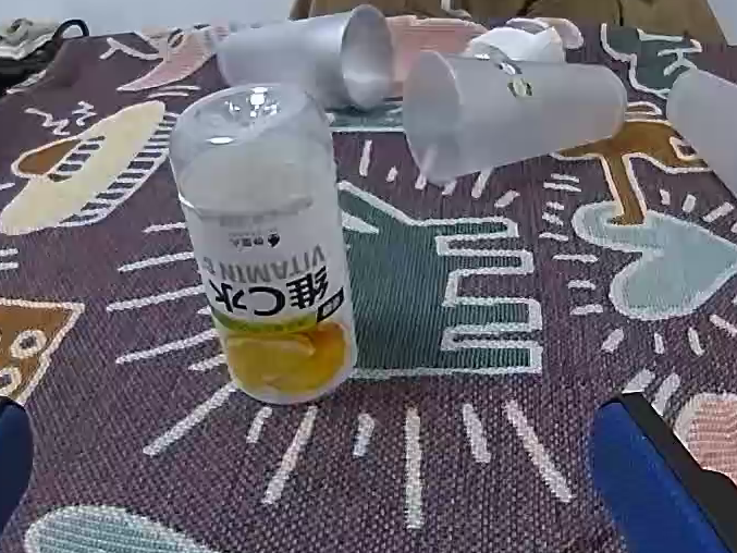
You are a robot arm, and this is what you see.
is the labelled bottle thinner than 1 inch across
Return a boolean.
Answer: false
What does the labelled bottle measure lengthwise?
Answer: Looks like 5.4 inches.
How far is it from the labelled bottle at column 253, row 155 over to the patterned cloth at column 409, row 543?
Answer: Close to 6.1 inches.
